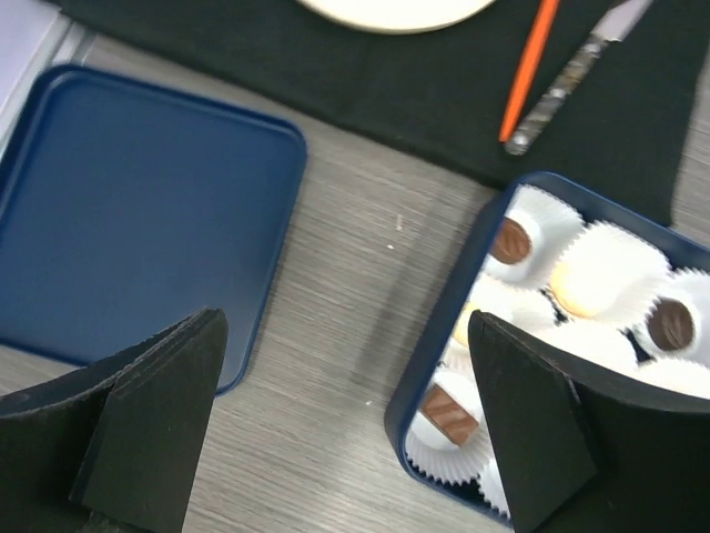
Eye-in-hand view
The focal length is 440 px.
**Hit the blue lid from its right side, as seen in the image: would it move toward the picture's middle?**
No

**Suppose the blue lid were carried across to the other side of the gripper. Would the gripper then be to the left of it, as the camera sees it?**
Yes

